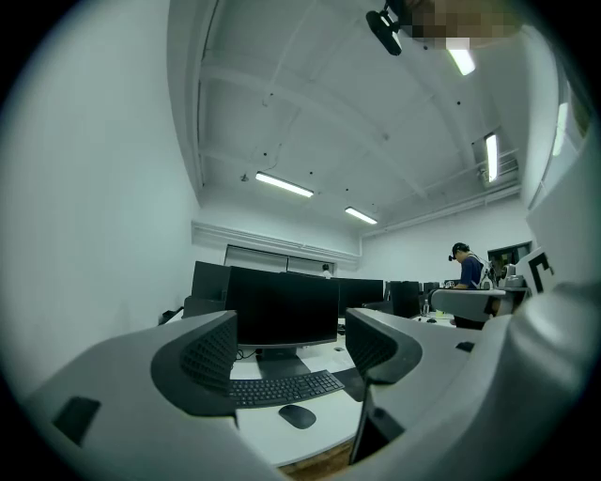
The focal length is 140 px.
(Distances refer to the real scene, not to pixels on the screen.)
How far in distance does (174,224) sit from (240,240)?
164.2cm

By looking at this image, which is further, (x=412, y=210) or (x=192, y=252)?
(x=412, y=210)

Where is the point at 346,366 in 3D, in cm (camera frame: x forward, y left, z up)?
(52.8, -23.1, -61.0)

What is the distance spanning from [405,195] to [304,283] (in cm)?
412.0

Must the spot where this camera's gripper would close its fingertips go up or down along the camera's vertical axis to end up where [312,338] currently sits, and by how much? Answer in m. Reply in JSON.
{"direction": "down", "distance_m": 0.400}

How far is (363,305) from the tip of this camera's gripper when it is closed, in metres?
1.168

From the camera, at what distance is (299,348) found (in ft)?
2.363

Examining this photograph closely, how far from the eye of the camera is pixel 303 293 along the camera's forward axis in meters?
0.621

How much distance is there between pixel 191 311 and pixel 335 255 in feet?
13.701

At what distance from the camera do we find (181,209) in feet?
6.404

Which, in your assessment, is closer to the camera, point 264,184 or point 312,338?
point 312,338

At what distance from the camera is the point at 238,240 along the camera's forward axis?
10.780ft

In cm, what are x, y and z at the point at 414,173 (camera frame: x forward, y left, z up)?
(247.5, -259.0, 150.6)

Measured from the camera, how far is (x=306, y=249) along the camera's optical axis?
3960 mm

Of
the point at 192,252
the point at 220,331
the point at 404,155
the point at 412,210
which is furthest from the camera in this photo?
the point at 412,210

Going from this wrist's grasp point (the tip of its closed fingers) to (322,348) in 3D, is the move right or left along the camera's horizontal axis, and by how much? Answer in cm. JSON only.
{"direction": "right", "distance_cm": 13.8}

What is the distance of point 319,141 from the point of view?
7.376 ft

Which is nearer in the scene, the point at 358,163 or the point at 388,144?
the point at 388,144

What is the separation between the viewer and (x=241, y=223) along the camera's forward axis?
11.251ft

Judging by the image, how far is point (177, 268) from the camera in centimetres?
206.9

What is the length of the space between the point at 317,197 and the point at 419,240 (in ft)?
10.239

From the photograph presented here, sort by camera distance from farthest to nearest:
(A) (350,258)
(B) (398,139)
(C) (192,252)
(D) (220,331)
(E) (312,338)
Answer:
(A) (350,258) > (C) (192,252) > (B) (398,139) > (E) (312,338) > (D) (220,331)

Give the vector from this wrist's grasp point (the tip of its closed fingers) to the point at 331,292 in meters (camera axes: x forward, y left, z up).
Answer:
(0.571, -0.154, -0.210)

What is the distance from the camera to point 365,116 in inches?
65.20

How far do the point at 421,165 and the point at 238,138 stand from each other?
147.61 inches

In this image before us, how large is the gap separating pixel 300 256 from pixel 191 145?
149.62 inches

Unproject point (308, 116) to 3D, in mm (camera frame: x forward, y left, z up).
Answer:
(1813, -152, 1972)
